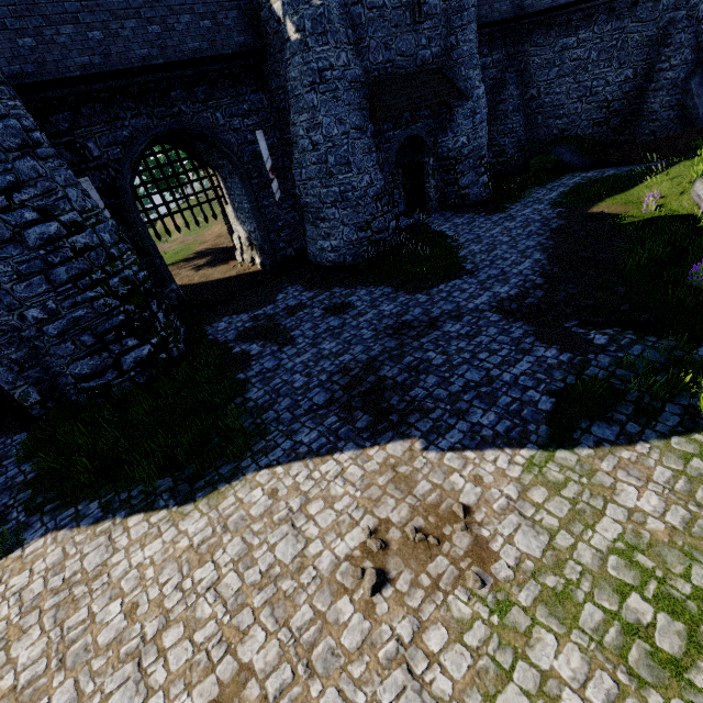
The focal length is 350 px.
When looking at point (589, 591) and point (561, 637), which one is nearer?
point (561, 637)

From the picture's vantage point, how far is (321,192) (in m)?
15.1

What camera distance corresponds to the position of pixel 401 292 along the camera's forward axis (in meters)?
13.3

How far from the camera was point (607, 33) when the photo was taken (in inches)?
778

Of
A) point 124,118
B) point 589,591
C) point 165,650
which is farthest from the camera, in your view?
point 124,118

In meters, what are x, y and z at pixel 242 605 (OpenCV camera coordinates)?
(-1.70, 3.96, 5.48)

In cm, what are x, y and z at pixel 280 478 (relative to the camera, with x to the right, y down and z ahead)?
(-147, 262, 727)

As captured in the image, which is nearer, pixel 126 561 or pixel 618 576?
pixel 618 576

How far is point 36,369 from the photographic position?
35.2ft

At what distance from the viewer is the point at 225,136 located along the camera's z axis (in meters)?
14.8

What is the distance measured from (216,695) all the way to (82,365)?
9.81m

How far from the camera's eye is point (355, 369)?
9828mm

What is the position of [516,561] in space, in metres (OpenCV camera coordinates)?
(2.46, 3.13, 5.23)

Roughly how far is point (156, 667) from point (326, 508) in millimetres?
3220

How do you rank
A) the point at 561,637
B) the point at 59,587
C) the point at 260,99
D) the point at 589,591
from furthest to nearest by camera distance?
the point at 260,99 > the point at 59,587 > the point at 589,591 > the point at 561,637

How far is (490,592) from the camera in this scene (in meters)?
5.00

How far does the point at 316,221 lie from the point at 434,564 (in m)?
14.8

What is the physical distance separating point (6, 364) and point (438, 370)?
1231 centimetres

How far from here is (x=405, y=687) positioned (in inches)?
173

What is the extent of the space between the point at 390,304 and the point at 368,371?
158 inches

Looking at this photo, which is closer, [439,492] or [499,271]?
[439,492]

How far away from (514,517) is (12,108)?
14.5m

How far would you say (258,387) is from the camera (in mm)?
10398
